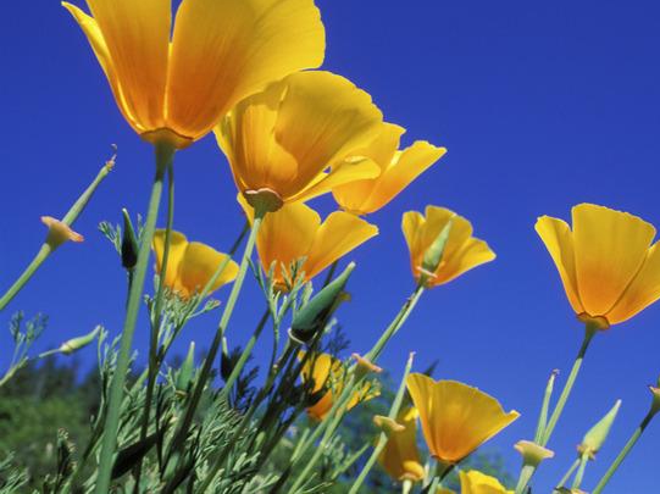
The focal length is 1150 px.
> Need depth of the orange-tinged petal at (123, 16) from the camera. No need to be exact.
232 millimetres
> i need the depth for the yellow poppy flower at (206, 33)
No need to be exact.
236 millimetres
